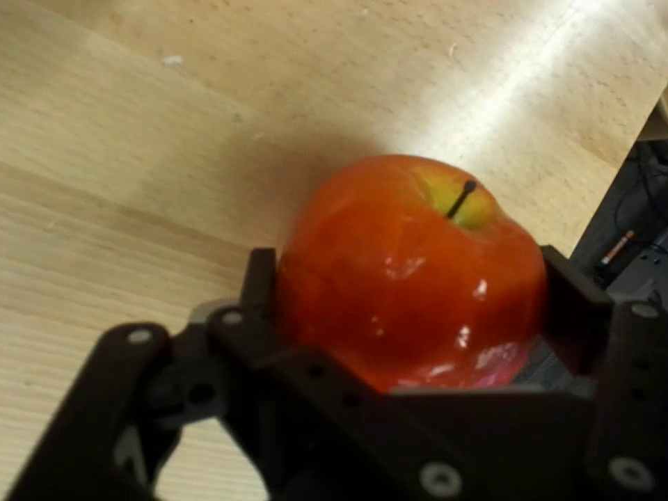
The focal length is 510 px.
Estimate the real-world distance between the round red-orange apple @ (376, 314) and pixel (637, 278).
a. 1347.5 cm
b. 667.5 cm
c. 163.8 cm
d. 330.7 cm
c
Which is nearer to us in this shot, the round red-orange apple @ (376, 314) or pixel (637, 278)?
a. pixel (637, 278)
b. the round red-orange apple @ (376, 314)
b
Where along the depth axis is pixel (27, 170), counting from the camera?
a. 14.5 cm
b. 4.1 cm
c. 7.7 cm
a
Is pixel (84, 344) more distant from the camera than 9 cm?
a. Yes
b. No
a
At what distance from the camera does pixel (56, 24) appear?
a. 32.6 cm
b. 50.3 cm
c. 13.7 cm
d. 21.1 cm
c
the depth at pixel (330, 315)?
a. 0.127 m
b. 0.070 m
a
